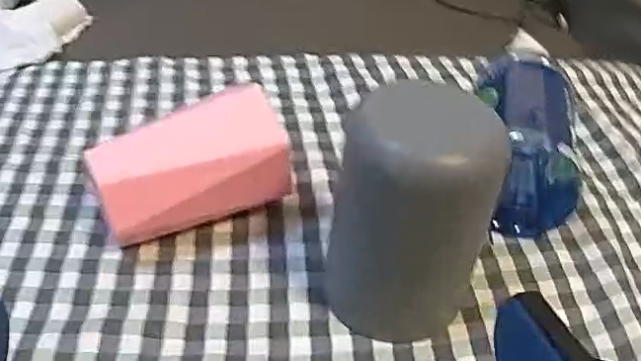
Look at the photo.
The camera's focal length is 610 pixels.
### In the wrist camera image, does the pink cup @ column 190, row 177 need to be moved right or left to be at the grey cup @ column 412, row 209?
right

### Measured against the blue bottle, does the grey cup @ column 412, row 209 sit left or right in the frame?
left

### Can you tell me if the pink cup @ column 190, row 177 is too wide for a gripper that opens to 0.9in? Return a boolean.
true

